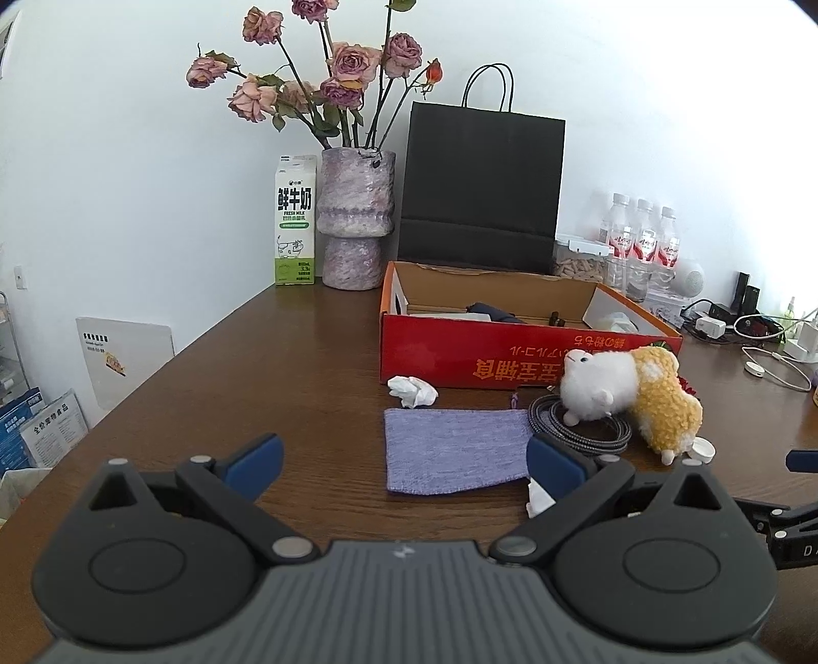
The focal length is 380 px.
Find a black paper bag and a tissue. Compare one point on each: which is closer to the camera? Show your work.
Black paper bag: at (481, 183), depth ≈ 56.1 cm
Tissue: at (413, 390), depth ≈ 31.3 cm
Depths: 31.3 < 56.1
Closer to the camera: tissue
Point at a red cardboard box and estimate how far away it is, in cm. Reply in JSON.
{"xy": [450, 353], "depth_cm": 34.0}
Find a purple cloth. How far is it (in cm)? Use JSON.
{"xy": [435, 450], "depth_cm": 26.7}
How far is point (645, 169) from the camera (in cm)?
60.6
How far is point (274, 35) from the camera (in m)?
0.414
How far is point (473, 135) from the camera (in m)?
0.537
